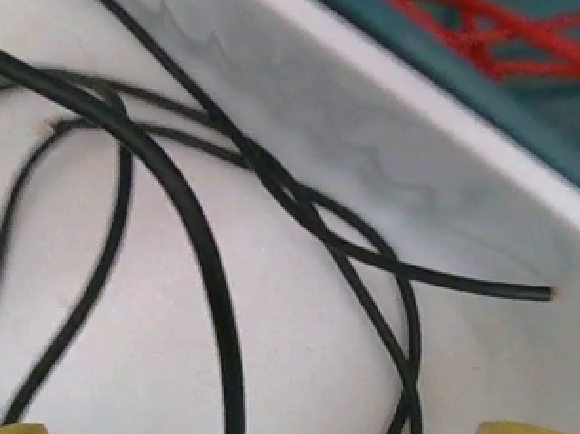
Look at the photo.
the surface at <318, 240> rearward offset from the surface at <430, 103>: 6 cm
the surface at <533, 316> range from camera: 17 cm
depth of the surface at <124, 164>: 19 cm
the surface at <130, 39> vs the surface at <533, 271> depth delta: 4 cm
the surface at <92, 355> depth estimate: 19 cm
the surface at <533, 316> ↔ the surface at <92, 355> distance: 11 cm
